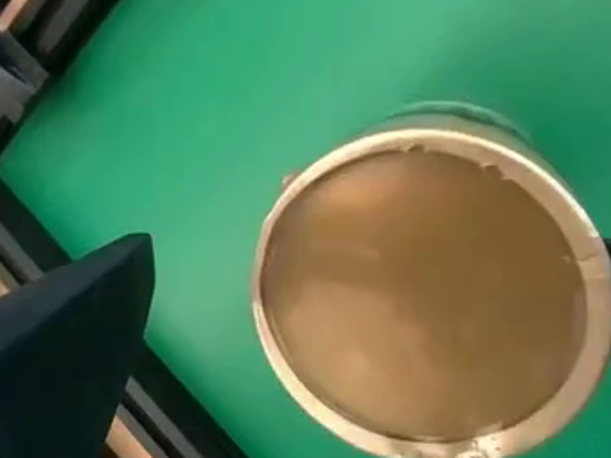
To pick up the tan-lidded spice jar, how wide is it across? Roughly 5.6 cm
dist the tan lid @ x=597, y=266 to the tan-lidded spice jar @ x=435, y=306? Roughly 2.5 cm
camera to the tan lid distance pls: Roughly 8.6 cm
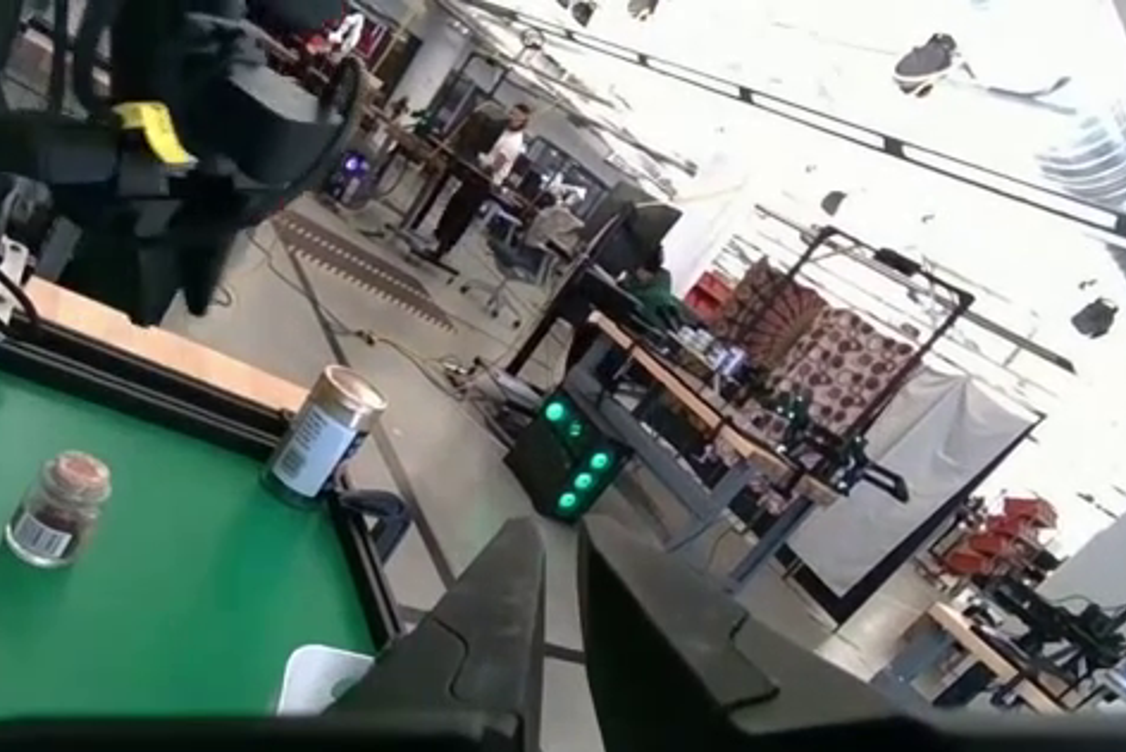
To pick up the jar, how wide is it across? Roughly 4.2 cm
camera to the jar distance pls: Roughly 42.6 cm
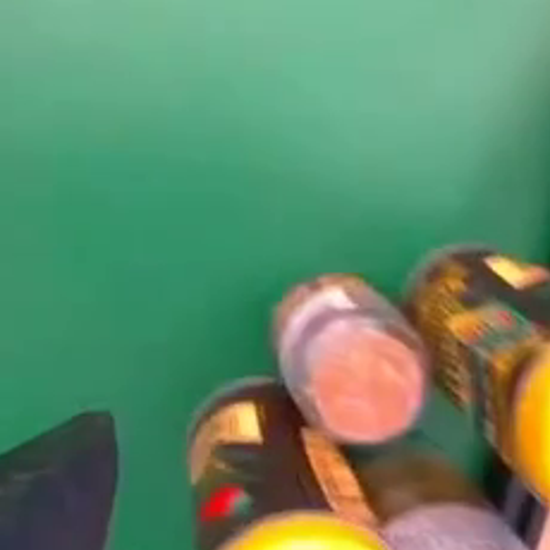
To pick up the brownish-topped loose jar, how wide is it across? Roughly 3.8 cm
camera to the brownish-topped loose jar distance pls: Roughly 21.7 cm
